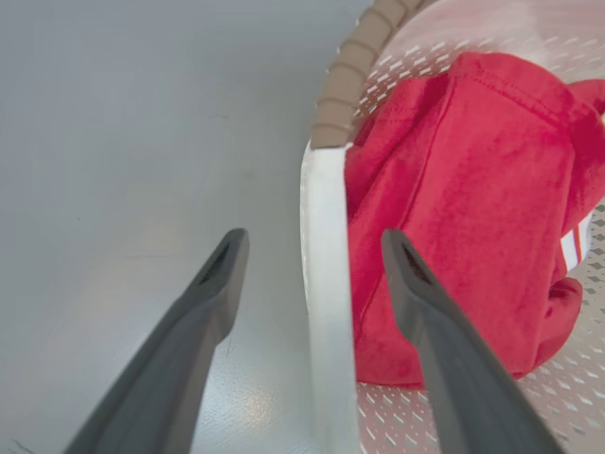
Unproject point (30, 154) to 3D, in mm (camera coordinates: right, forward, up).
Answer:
(-162, 195, 43)

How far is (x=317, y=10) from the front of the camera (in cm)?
21.7

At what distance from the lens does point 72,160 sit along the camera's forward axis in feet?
0.656

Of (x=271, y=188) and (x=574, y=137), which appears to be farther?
(x=271, y=188)

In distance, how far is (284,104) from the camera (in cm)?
22.0

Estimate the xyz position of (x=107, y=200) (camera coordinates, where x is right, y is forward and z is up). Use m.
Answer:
(-0.121, 0.208, 0.017)

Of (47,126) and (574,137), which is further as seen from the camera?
(47,126)

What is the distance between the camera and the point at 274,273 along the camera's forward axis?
0.774 feet

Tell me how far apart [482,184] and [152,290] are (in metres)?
0.202

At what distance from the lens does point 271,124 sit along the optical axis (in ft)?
0.724

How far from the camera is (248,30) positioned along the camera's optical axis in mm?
211

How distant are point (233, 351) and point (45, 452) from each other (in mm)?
139

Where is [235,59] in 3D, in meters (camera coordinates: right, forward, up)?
(-0.042, 0.212, 0.107)

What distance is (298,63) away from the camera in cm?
21.8

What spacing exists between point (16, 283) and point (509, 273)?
27.6cm

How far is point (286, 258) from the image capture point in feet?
0.773

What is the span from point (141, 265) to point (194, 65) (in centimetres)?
13.1

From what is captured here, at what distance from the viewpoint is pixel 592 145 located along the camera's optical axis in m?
0.145

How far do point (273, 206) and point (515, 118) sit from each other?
14.5 centimetres

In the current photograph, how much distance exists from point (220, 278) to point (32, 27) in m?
0.210
